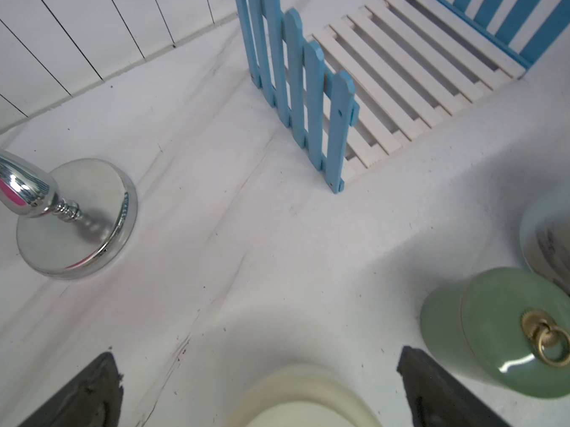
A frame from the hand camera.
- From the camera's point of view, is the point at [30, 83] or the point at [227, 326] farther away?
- The point at [30, 83].
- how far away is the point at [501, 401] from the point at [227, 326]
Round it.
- 26 cm.
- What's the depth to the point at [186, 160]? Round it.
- 36 cm.
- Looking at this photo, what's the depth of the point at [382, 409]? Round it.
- 28 cm.
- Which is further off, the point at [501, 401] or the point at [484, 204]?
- The point at [484, 204].
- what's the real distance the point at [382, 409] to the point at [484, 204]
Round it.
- 23 cm.
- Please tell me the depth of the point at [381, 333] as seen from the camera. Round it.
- 30 cm.
